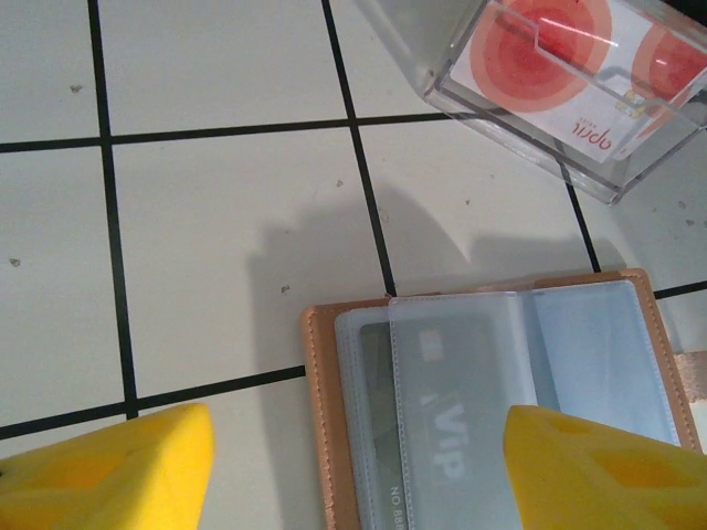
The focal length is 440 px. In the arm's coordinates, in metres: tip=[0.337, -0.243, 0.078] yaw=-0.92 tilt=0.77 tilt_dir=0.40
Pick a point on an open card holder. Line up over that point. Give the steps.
Open card holder: at (320, 420)
Going straight down, the gripper lands at: (313, 413)
Offset right in the picture ≈ 0.002 m
Offset up in the picture ≈ -0.003 m
Picture right, in the arm's axes = (cos(yaw), sin(yaw)) = (cos(-0.92), sin(-0.92)) = (0.606, -0.796)
Picture up, in the arm's axes = (-sin(yaw), cos(yaw)) = (0.796, 0.606)
Move = offset right × picture right + offset up × picture up = 0.002 × (0.606, -0.796) + (-0.003) × (0.796, 0.606) = (-0.001, -0.003) m
Target = tip + move = (0.337, -0.243) + (-0.001, -0.003) = (0.336, -0.246) m
Distance to move = √((-0.001)² + (-0.003)²) = 0.003 m
Lined up to begin with (within 0.02 m)? 0.003 < 0.02, so yes
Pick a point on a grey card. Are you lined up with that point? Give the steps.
Grey card: at (442, 420)
Going straight down, the gripper lands at: (313, 413)
Offset right in the picture ≈ 0.045 m
Offset up in the picture ≈ -0.003 m
Picture right, in the arm's axes = (cos(yaw), sin(yaw)) = (cos(-0.92), sin(-0.92)) = (0.606, -0.796)
Picture up, in the arm's axes = (-sin(yaw), cos(yaw)) = (0.796, 0.606)
Move = offset right × picture right + offset up × picture up = 0.045 × (0.606, -0.796) + (-0.003) × (0.796, 0.606) = (0.025, -0.038) m
Target = tip + move = (0.337, -0.243) + (0.025, -0.038) = (0.362, -0.281) m
Distance to move = √(0.025² + (-0.038)²) = 0.045 m
Lined up (within 0.02 m)? 0.045 ≥ 0.02, so no
